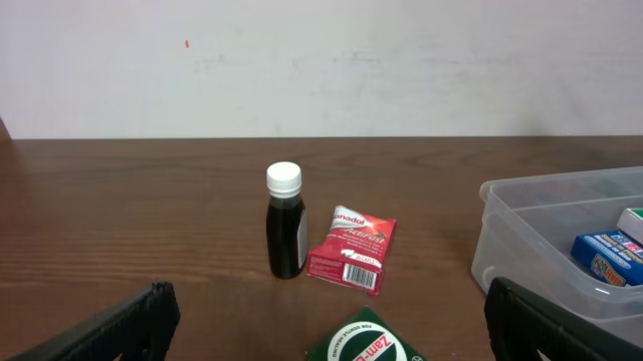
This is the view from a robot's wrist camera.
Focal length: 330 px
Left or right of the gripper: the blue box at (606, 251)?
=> right
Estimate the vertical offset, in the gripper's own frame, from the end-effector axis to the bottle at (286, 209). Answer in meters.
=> down 0.074
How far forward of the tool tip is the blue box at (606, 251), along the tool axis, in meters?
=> 0.177
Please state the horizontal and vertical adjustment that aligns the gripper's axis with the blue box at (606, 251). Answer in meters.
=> right 0.270, then down 0.123
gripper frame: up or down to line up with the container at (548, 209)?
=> down
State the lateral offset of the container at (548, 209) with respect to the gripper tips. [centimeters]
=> right 22.0
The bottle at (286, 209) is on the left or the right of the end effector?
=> left
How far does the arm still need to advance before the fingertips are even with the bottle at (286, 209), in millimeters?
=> 173
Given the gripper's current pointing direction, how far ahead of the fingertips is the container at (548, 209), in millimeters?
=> 203
